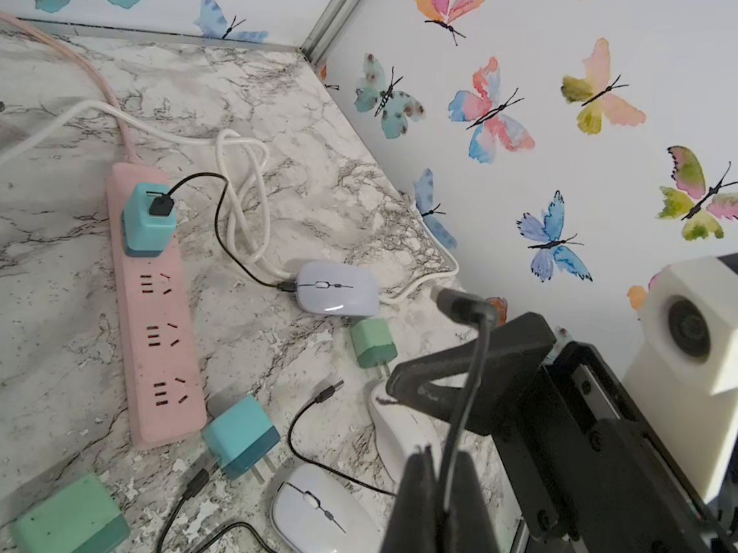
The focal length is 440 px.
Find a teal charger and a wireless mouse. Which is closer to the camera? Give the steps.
Teal charger: pixel (148, 221), depth ~ 33.4 cm
Wireless mouse: pixel (338, 289), depth ~ 49.7 cm
Comparison: 33.4 < 49.7
Closer to the camera: teal charger
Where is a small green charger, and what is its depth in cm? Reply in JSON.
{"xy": [371, 342], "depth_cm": 49.4}
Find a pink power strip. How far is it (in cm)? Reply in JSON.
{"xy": [155, 309], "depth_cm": 34.8}
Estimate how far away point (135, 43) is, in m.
0.51
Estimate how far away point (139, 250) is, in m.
0.35
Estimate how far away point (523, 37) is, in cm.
66.7
